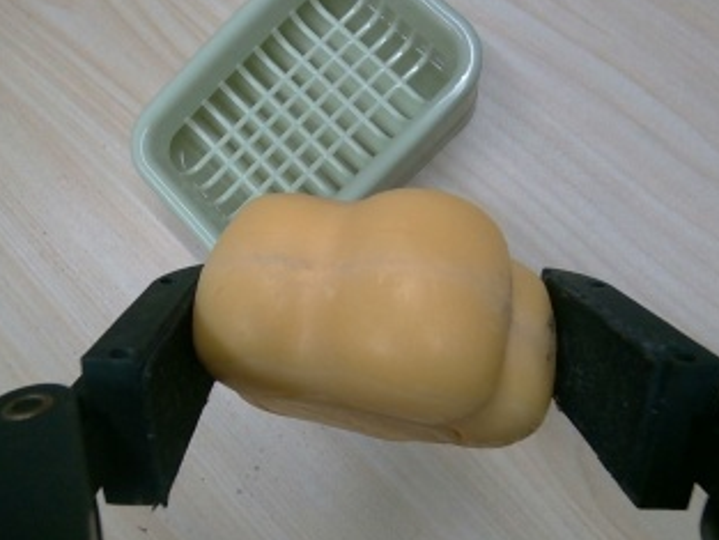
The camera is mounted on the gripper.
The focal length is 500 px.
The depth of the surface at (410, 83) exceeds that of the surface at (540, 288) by 0.099m.
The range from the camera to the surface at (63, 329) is 0.216m.
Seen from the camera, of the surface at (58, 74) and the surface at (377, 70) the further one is the surface at (58, 74).
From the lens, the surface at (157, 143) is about 0.186m away.
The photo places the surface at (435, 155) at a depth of 0.202m.
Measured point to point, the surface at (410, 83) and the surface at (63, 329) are 0.183m apart.
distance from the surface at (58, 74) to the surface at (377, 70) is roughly 0.155m
